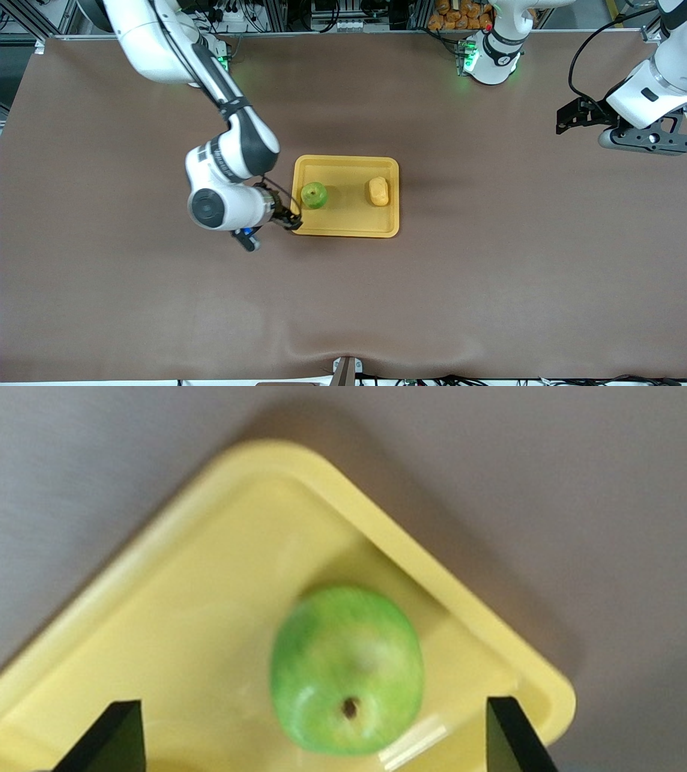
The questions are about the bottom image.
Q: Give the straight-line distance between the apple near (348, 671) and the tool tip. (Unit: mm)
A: 117
